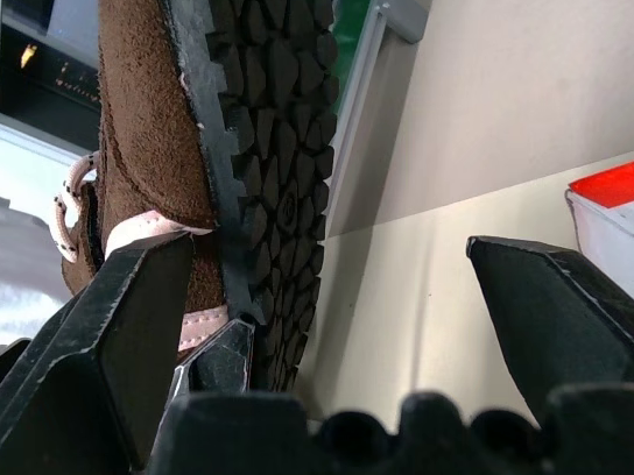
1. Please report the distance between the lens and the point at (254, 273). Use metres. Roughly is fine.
0.11m
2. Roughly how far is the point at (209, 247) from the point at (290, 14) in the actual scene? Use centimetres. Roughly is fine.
6cm
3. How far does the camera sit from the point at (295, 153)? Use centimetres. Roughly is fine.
11cm
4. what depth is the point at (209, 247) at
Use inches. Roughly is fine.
4in
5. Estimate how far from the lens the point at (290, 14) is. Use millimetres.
101mm
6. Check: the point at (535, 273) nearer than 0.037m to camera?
no
